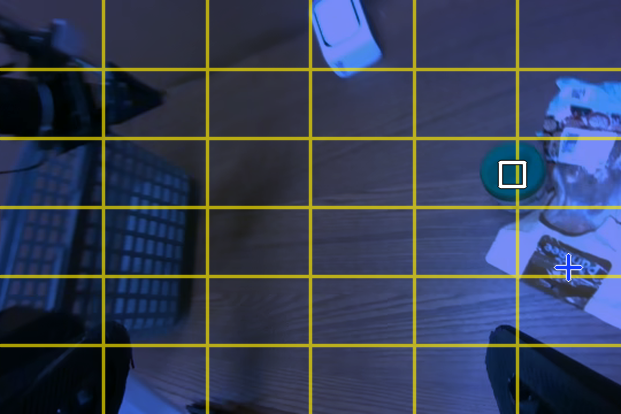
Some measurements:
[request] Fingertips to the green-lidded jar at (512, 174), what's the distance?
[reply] roughly 15.4 inches
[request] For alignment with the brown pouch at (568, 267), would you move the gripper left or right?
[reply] Easy: right.
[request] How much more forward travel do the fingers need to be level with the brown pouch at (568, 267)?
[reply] I'd say 10.8 inches.
